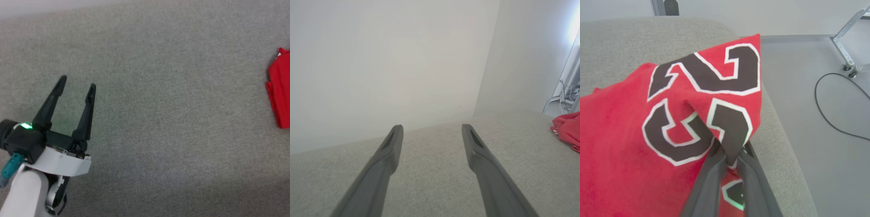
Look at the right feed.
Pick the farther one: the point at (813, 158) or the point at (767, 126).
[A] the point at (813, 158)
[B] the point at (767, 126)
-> [A]
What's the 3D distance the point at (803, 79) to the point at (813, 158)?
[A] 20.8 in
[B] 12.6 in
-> [B]
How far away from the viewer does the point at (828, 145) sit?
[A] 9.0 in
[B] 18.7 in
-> [B]
